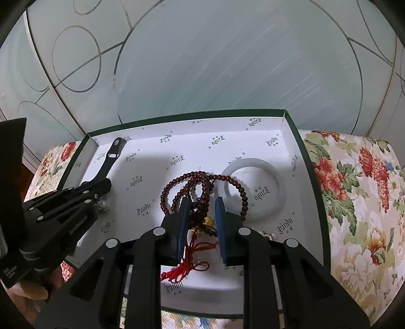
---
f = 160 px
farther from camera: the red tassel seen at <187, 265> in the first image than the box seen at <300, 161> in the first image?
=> no
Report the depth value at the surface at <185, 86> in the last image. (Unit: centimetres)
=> 21.6 centimetres
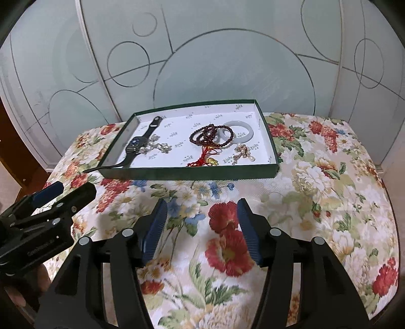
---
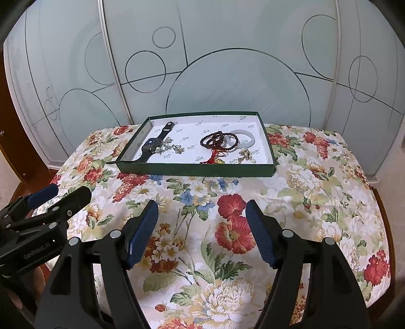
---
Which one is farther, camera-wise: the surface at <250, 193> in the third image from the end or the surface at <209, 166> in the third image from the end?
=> the surface at <209, 166> in the third image from the end
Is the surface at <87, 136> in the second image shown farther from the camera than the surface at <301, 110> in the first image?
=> yes
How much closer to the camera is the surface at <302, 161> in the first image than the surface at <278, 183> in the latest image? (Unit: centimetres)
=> 13.0 centimetres
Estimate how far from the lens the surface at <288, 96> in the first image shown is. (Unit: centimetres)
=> 20.1 centimetres
